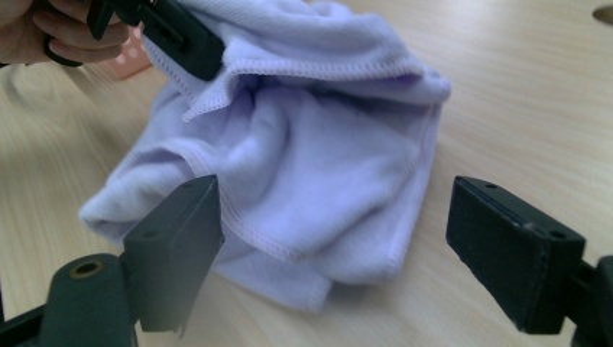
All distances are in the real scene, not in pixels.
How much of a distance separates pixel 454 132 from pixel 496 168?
0.04 meters

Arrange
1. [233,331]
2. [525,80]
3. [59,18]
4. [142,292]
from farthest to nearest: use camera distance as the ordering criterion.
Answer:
[525,80], [59,18], [233,331], [142,292]

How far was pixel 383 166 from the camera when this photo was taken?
0.555ft

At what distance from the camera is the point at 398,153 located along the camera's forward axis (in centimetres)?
17.5

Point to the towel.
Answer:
[304, 158]

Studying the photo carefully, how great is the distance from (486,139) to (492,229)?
0.16 metres

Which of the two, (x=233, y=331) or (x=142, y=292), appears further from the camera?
(x=233, y=331)

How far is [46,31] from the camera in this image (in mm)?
204

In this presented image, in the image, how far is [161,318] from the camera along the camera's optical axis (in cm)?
6.9

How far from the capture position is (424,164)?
0.620 feet

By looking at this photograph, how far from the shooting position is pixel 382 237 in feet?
0.52

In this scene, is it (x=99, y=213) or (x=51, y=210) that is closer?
(x=99, y=213)

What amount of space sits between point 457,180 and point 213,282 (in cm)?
14.1

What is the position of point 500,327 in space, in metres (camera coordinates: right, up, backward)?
(0.088, -0.070, -0.141)

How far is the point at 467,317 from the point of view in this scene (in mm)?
146

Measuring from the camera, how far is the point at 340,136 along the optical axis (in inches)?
6.98

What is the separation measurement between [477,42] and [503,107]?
3.86 inches

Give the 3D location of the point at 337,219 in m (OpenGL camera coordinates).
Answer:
(0.015, -0.022, -0.153)
